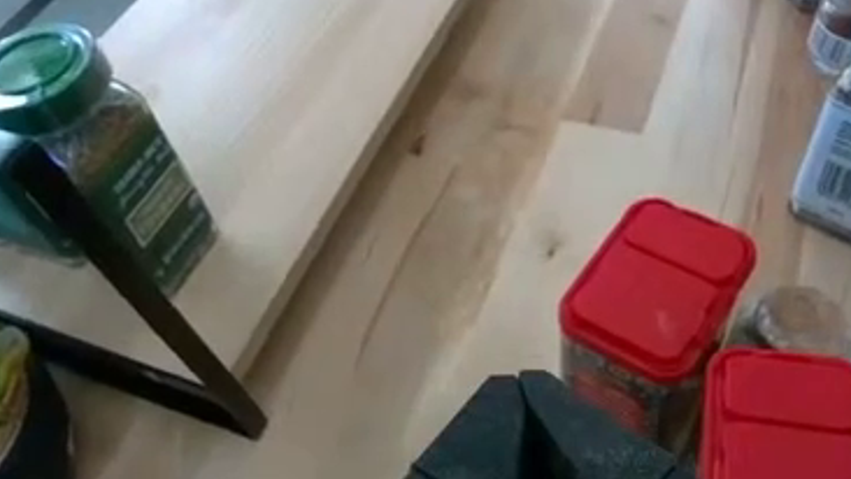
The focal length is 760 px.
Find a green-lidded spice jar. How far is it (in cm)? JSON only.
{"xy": [49, 94], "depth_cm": 24.0}
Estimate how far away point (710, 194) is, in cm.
37.5
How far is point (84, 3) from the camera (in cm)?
224.7
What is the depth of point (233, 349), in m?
0.302
